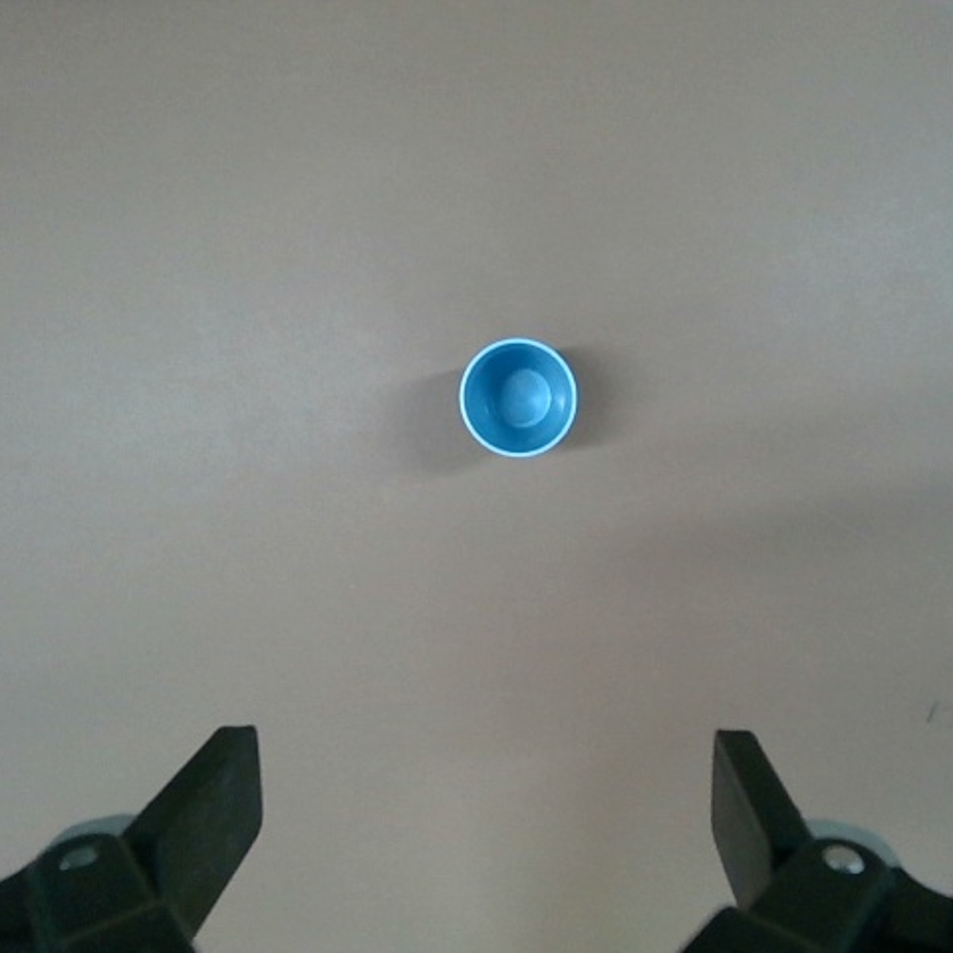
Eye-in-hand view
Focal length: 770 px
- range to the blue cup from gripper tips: 44.1 centimeters
